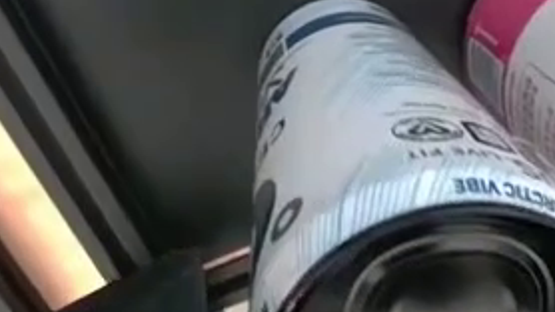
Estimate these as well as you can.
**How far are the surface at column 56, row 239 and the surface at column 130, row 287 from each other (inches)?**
7.5 in or so.

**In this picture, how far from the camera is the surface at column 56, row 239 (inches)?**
10.5 in, roughly.

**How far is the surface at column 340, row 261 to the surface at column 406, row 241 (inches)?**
The distance is about 0.4 in.

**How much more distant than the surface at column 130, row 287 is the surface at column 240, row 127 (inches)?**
My estimate is 6.3 in.

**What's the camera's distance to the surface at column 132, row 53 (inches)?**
Around 9.5 in.

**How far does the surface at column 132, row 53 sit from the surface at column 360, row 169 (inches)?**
My estimate is 6.2 in.

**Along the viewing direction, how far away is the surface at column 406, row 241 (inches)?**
I'd estimate 3.6 in.

